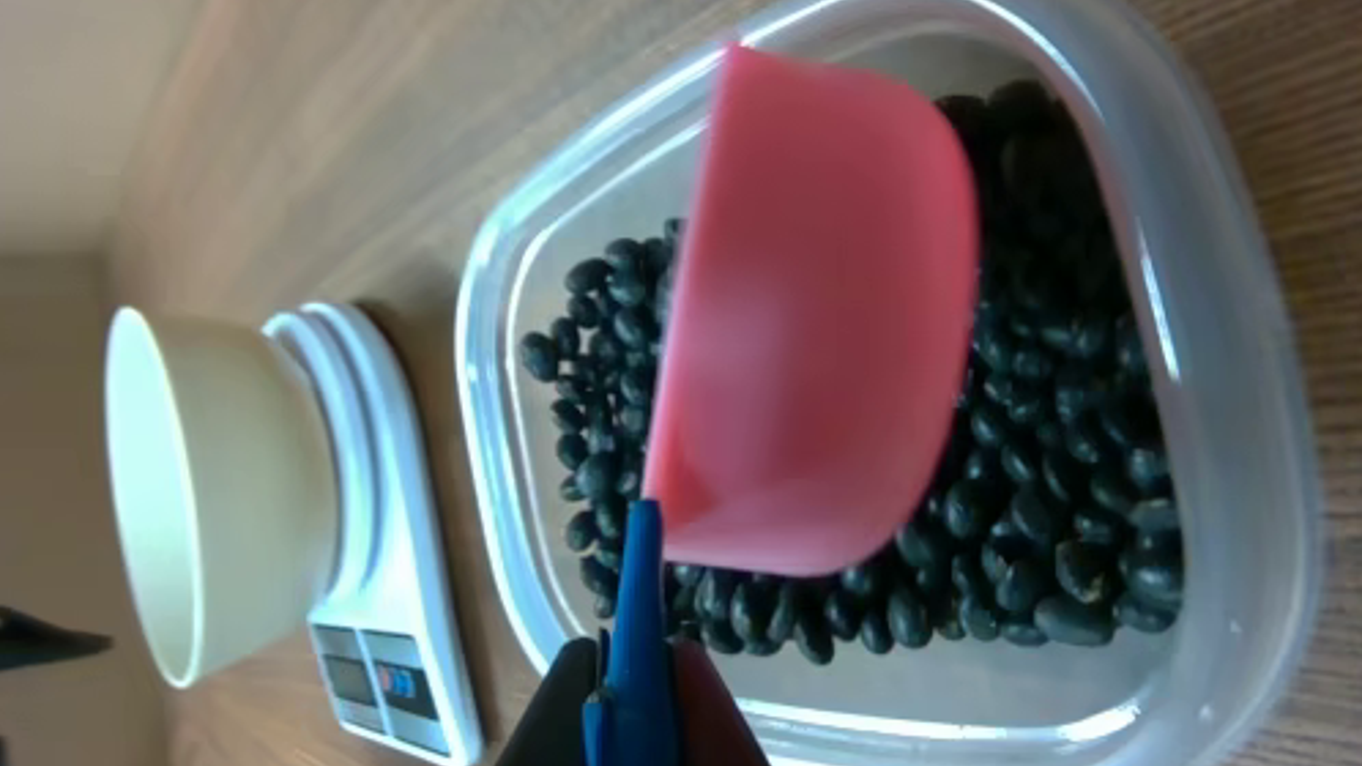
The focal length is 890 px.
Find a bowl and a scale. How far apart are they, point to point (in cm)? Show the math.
Bowl: pixel (222, 471), depth ≈ 33.5 cm
Scale: pixel (381, 619), depth ≈ 40.4 cm
Gap in the image plane ≈ 8.6 cm
Depth gap = 40.4 − 33.5 = 6.9 cm
Straight-line distance = √(gap in the image plane² + depth gap²) = √(8.6² + 6.9²) = 11.0 cm
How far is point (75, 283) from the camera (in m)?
1.04
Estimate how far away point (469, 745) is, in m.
0.37
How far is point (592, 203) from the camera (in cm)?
18.1
